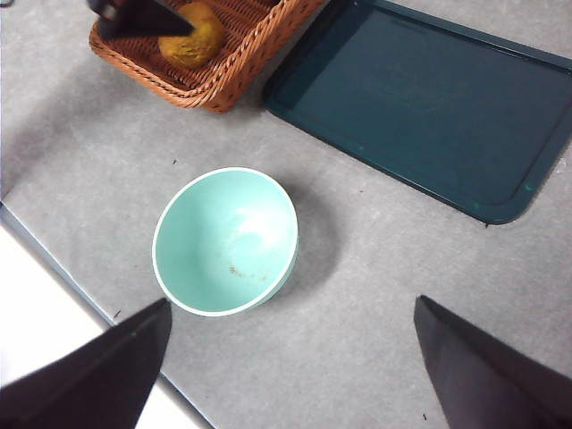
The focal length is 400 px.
(1) Camera-wise, point (367, 307) or point (91, 108), which is closer?
Solution: Closer: point (367, 307)
(2) Point (558, 227) — depth?
Solution: The depth is 30.6 cm.
(3) Hey, which is nearer the camera, point (540, 70) or point (150, 362)?
Solution: Closer: point (150, 362)
(4) Distance from camera: which is greater, point (99, 93) or point (153, 186)?
Solution: point (99, 93)
(5) What is the Euclidean distance between point (153, 186) and point (99, 93)?
Solution: They're about 16.1 cm apart.
